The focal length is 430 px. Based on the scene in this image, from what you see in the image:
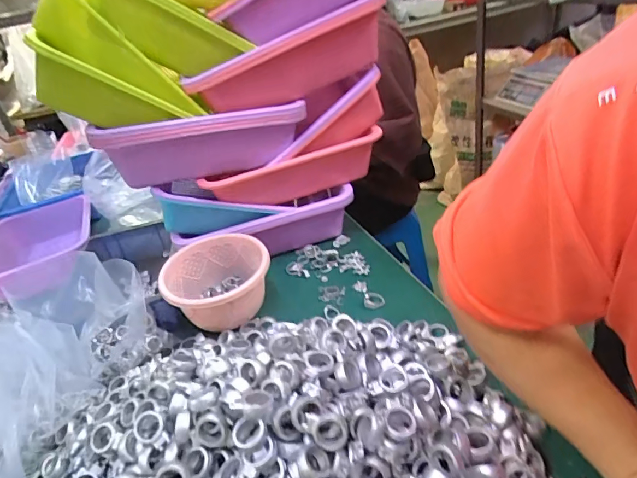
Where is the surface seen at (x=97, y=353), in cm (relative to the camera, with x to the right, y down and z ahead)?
(-27.6, 14.3, 53.8)

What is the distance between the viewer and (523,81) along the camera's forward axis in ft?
4.46

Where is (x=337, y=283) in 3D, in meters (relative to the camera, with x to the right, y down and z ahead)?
(0.029, 0.065, 0.640)

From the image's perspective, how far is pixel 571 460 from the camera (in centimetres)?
38.5

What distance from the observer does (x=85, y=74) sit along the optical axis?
1.736 feet

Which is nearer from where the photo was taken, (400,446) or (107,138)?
(400,446)

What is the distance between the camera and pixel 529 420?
0.39 metres

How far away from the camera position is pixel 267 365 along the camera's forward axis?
0.39 metres

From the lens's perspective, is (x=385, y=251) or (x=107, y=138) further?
(x=385, y=251)

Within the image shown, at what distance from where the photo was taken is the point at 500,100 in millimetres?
1372

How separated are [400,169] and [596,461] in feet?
2.37

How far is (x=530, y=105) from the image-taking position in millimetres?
1313

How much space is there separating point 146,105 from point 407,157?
1.895 feet

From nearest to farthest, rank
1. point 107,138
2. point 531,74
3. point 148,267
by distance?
point 107,138, point 148,267, point 531,74

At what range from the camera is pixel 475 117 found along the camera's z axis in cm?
154.2

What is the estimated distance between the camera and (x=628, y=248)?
7.87 inches

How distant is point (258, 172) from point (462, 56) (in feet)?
5.14

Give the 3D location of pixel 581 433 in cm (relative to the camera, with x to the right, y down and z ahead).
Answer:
(21.0, 15.6, 34.5)

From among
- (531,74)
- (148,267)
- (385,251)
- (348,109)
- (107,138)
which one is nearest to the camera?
(107,138)

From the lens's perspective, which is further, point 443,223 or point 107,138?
point 107,138

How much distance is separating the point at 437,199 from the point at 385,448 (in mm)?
1704

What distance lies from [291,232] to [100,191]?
1.430ft

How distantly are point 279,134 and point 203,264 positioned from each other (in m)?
0.23
